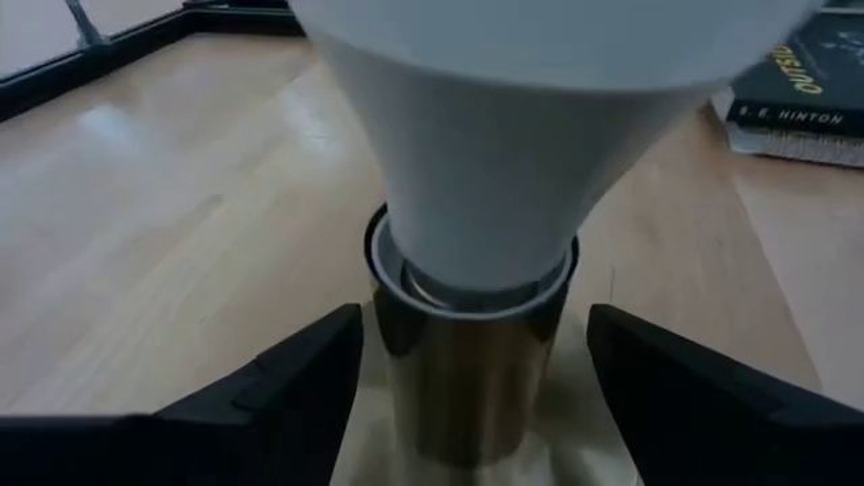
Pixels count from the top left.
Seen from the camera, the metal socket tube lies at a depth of ninety-one millimetres.
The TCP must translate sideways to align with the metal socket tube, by four millimetres left.
